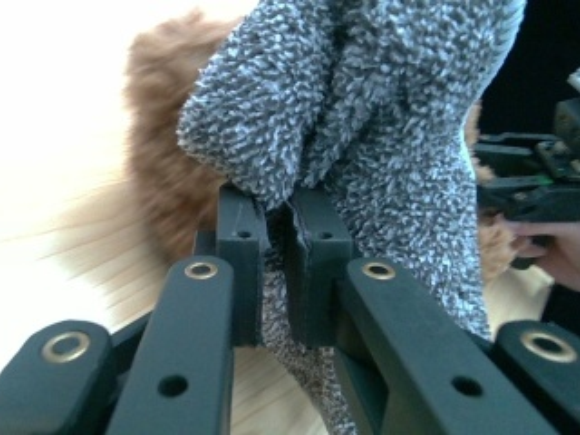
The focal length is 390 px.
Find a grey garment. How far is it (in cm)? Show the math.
Location: (343, 82)
Endpoints: (178, 133), (468, 164)
Span in pixels = √((468 − 178)² + (164 − 133)²) = 292 px
Actual span ≈ 7.6 cm
Depth = focal length × actual span ÷ span in pixels = 390 × 7.6 ÷ 292 = 10.2 cm
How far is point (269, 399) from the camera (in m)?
0.184
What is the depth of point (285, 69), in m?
0.095
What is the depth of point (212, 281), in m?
0.073
